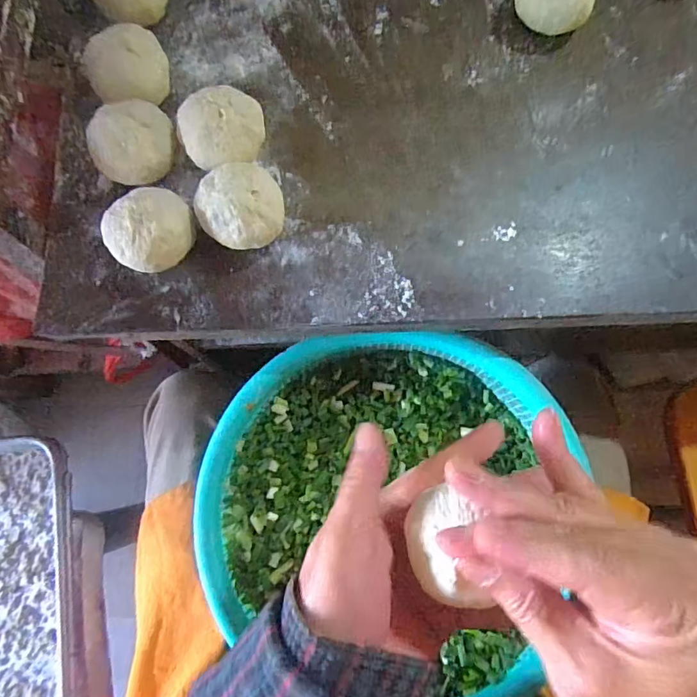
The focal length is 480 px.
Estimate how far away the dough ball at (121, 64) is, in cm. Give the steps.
Edges: (82, 64), (169, 64)
Actual size ≈ 6.2 cm
Apparent size = 169 - 82 = 87 px
Distance from the camera = focal length × actual size / apparent size = 480 × 6.2 / 87 = 34.2 cm
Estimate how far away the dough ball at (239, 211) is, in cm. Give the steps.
Edges: (193, 206), (285, 206)
Actual size ≈ 6.1 cm
Apparent size = 285 - 193 = 92 px
Distance from the camera = focal length × actual size / apparent size = 480 × 6.1 / 92 = 31.8 cm
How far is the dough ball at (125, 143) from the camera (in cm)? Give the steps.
Edges: (86, 143), (175, 143)
Actual size ≈ 6.2 cm
Apparent size = 175 - 86 = 89 px
Distance from the camera = focal length × actual size / apparent size = 480 × 6.2 / 89 = 33.4 cm
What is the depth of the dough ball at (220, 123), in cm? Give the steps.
Edges: (177, 128), (265, 128)
Actual size ≈ 6.1 cm
Apparent size = 265 - 177 = 88 px
Distance from the camera = focal length × actual size / apparent size = 480 × 6.1 / 88 = 33.3 cm
